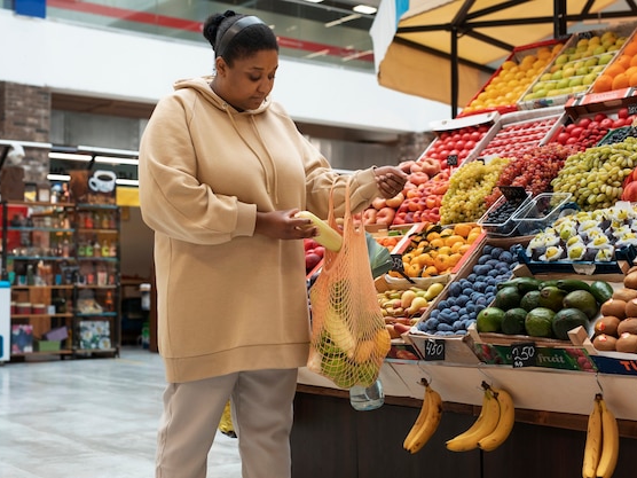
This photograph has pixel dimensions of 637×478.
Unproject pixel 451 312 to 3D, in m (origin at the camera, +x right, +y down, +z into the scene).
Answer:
(0.47, 0.26, 3.27)

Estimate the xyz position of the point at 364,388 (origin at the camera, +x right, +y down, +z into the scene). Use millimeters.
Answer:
(144, 461, 2881)

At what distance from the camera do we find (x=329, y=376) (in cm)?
268

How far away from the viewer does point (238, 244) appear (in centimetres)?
258

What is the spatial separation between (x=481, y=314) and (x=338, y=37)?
567 inches

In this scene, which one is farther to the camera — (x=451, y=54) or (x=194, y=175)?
(x=451, y=54)

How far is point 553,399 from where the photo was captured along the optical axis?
2945 millimetres

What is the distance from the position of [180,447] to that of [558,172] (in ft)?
7.25

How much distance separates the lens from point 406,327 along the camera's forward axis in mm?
3368

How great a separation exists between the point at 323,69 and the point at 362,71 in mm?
1016

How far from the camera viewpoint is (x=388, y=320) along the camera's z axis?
3510 millimetres

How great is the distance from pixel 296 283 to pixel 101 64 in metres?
12.1

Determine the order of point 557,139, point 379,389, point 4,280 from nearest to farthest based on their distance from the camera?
1. point 379,389
2. point 557,139
3. point 4,280

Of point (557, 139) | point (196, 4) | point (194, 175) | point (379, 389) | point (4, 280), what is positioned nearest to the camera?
point (194, 175)

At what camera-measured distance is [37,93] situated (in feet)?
44.3

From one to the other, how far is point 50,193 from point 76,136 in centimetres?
341

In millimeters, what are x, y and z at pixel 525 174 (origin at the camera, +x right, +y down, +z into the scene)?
(901, -280, 4065)

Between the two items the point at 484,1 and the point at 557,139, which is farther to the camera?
the point at 484,1

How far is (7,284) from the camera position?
11.5m

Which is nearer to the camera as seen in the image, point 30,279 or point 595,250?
point 595,250

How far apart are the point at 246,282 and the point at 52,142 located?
13809mm

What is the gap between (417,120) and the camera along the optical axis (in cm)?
1770

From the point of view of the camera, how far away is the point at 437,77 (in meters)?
8.88
